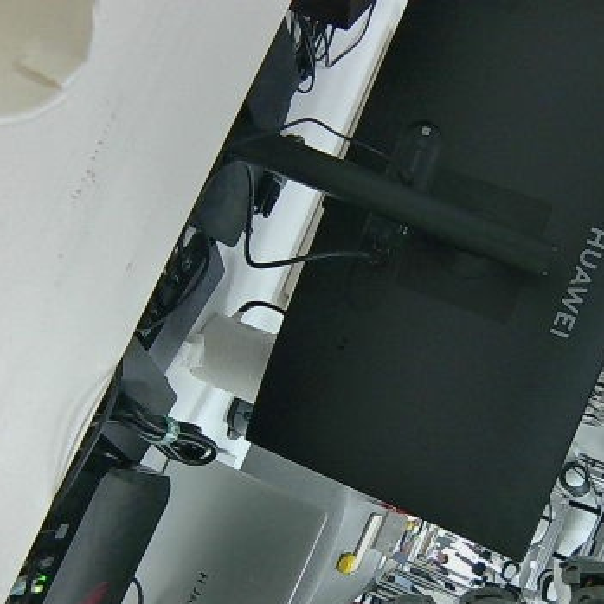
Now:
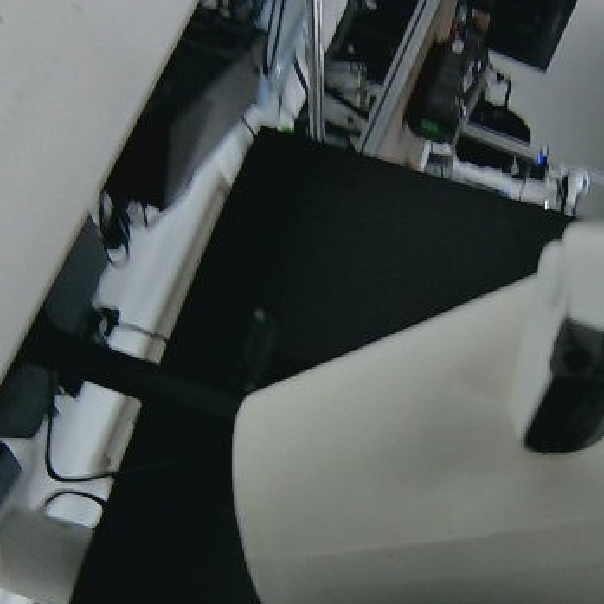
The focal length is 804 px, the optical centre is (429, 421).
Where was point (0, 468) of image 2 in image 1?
[211, 257]
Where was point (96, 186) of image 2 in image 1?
out of view
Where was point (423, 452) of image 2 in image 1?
out of view
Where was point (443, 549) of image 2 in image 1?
out of view
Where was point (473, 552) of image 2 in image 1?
out of view
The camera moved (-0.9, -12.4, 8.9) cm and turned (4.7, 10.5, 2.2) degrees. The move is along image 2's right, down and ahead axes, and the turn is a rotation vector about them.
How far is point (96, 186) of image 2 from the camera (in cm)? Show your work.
Match in image 1: out of view, so can't triangulate
Estimated depth ≈ 50.7 cm
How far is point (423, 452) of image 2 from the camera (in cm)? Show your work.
Match in image 1: out of view, so can't triangulate
Estimated depth ≈ 14.0 cm
